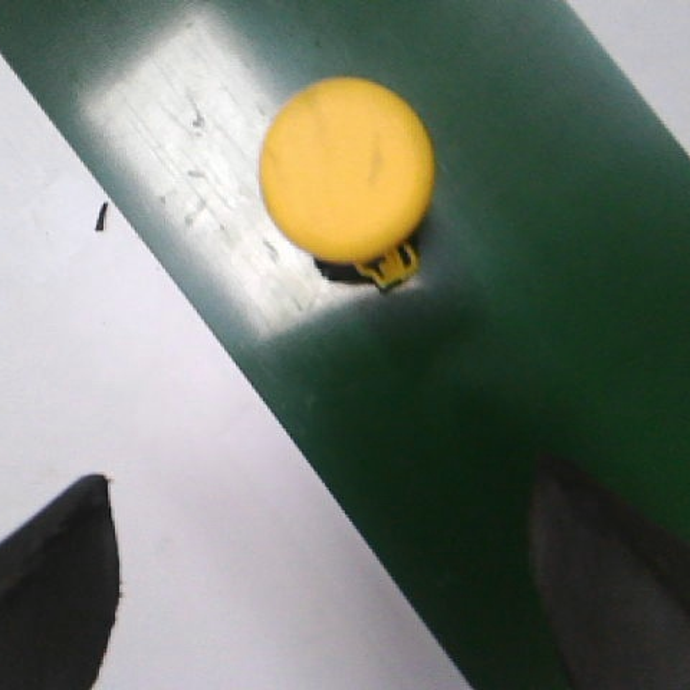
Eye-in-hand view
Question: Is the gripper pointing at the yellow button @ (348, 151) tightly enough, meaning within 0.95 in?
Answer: No

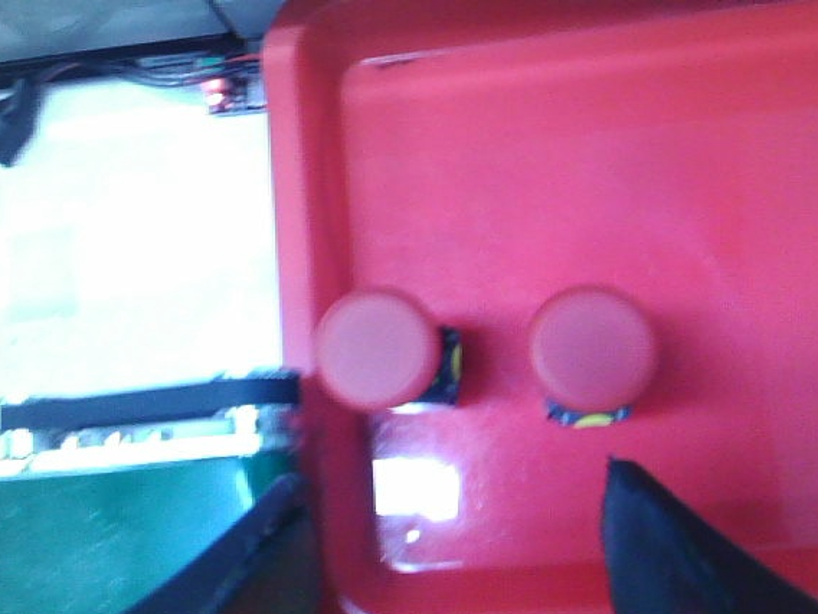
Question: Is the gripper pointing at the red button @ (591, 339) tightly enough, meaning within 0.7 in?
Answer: No

